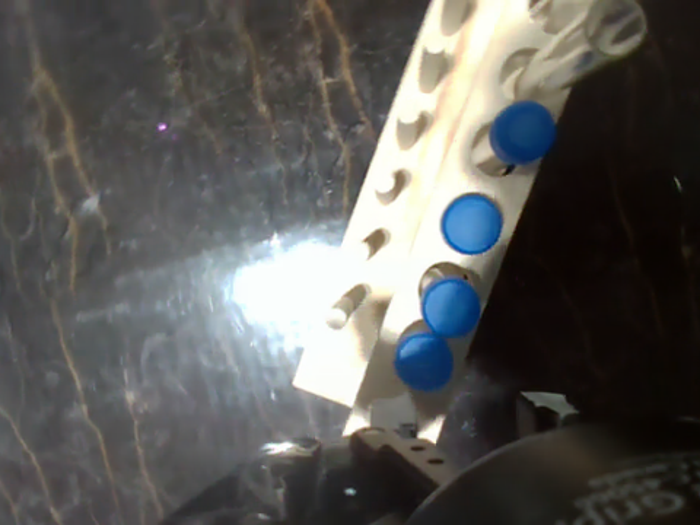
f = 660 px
[INFO] measured depth of pixel [145, 362]: 35 centimeters.
[INFO] pixel [671, 88] depth estimate: 33 centimeters.
[INFO] pixel [250, 171] z-depth: 34 centimeters.
[INFO] pixel [78, 448] distance to camera: 35 centimeters.
[INFO] farther from viewpoint pixel [505, 239] vs pixel [398, 183]: Pixel [398, 183].
[INFO] pixel [216, 180] distance from lens: 34 centimeters.
